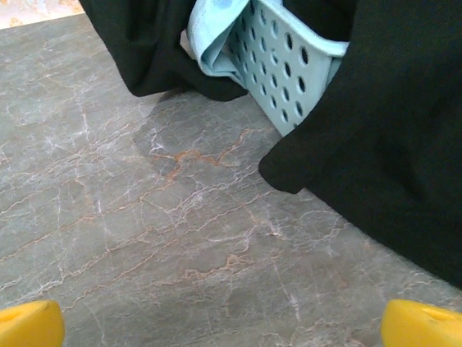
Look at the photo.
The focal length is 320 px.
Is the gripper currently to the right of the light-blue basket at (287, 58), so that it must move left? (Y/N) N
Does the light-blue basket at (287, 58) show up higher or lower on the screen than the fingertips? higher
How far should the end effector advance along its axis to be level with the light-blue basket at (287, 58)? approximately 10.2 cm
